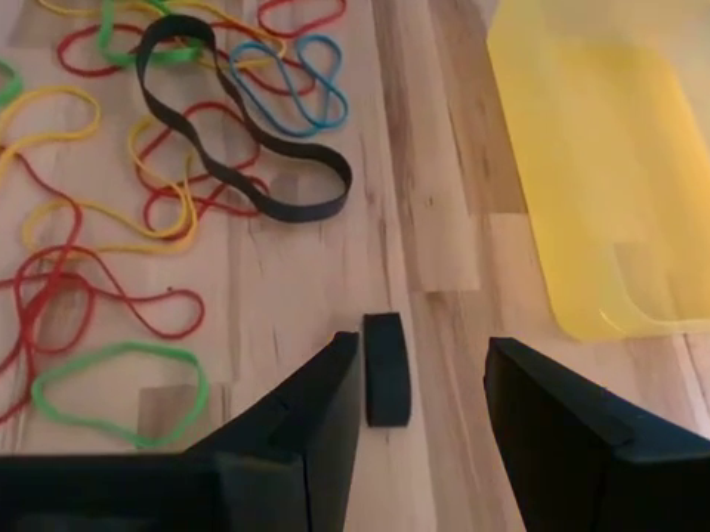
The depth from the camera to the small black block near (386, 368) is 22.1 centimetres.
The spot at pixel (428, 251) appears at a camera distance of 27.1 centimetres.
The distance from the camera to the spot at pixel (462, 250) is 27.5 centimetres.
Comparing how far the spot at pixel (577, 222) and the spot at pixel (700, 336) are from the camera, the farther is the spot at pixel (700, 336).
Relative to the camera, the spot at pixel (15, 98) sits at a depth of 26.0 centimetres.
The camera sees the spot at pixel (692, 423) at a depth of 25.9 centimetres.
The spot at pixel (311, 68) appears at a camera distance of 30.1 centimetres.
